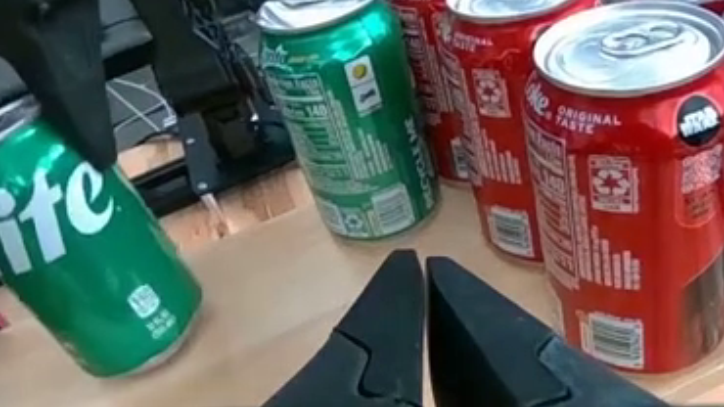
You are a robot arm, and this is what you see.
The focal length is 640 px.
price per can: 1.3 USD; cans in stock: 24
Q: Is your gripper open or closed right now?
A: The gripper at the bottom of the view looks closed, with its fingertips nearly touching.
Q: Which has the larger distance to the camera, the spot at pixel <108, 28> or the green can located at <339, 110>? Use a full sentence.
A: In terms of distance to the camera, between the spot at pixel <108, 28> and the green can located at <339, 110> the larger belongs to the spot at pixel <108, 28>.
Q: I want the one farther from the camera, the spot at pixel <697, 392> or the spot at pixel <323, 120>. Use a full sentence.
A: Of the spot at pixel <697, 392> and the spot at pixel <323, 120>, the one with the larger depth is the spot at pixel <323, 120>.
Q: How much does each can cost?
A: Each can costs 1.3 USD.
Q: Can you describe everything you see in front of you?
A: Several soda cans stand on a light wooden surface, with green ones towards the left and middle and red ones on the right. Dark gripper fingers reach in from the bottom of the view, and another dark part comes in at the top left, over one of the green cans. Black equipment and some cables are visible in the background.
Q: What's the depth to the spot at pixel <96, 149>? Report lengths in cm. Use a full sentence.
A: The photo places the spot at pixel <96, 149> at a depth of 25.5 cm.
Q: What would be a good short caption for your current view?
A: Black gripper fingers in front of green and red soda cans on a wooden surface.
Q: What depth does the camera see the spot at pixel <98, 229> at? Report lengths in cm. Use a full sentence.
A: The z-distance from the camera to the spot at pixel <98, 229> is 26.2 cm.
